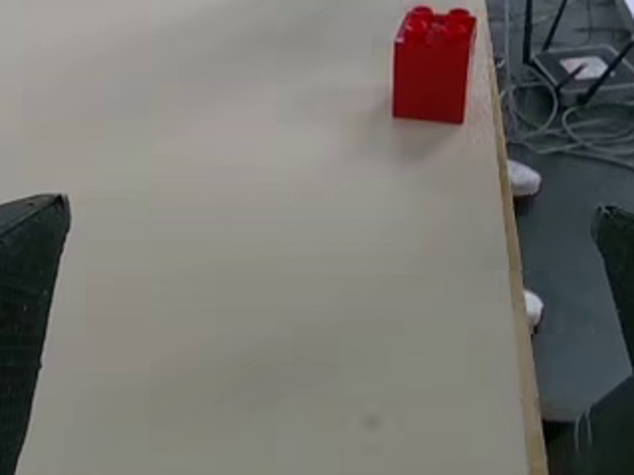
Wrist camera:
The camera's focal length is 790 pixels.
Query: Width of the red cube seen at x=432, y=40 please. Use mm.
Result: 32mm
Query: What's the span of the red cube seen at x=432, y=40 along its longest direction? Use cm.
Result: About 4.8cm.
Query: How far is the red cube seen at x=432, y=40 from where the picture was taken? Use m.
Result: 0.336m.
